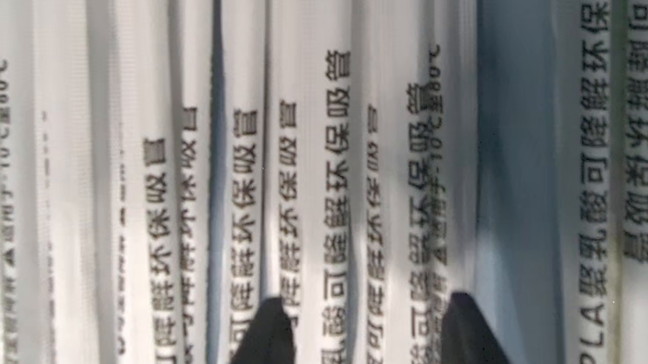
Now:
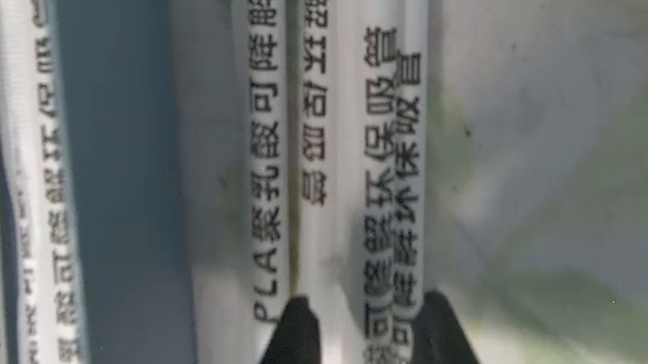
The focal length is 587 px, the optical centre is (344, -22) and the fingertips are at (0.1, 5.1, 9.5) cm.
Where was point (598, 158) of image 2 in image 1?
out of view
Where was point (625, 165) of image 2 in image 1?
out of view
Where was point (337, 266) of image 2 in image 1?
out of view
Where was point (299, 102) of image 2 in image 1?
[624, 174]
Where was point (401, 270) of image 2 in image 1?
out of view
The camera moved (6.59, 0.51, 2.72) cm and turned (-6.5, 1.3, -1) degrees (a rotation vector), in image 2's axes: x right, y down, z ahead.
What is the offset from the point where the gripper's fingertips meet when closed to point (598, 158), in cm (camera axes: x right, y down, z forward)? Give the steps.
In image 1: out of view, so can't triangulate
Depth by eye: about 10.2 cm
Right of the camera: about 4.4 cm
Down from the camera: about 2.9 cm
From the fingertips = (right, down, depth) - fingertips = (4.4, 2.9, 10.2) - (0.1, 5.1, 9.5) = (4.3, -2.2, 0.7) cm
Between the fingers? no
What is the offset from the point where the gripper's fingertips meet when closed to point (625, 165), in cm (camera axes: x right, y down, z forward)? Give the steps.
In image 1: out of view, so can't triangulate
Depth by eye: about 10.1 cm
Right of the camera: about 4.8 cm
Down from the camera: about 3.0 cm
From the fingertips = (right, down, depth) - fingertips = (4.8, 3.0, 10.1) - (0.1, 5.1, 9.5) = (4.7, -2.1, 0.6) cm
Between the fingers? maybe
